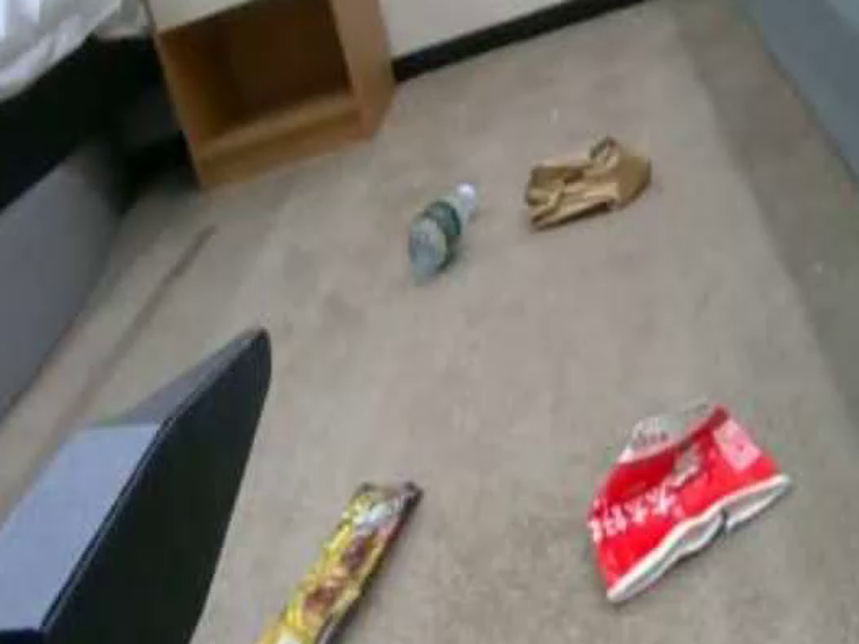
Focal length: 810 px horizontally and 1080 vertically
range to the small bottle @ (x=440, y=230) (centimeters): 111
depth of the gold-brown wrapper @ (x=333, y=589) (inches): 27
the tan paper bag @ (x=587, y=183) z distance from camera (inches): 44
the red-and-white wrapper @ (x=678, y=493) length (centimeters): 15
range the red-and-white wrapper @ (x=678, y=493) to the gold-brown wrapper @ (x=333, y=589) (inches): 12
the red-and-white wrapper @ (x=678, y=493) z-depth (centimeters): 65
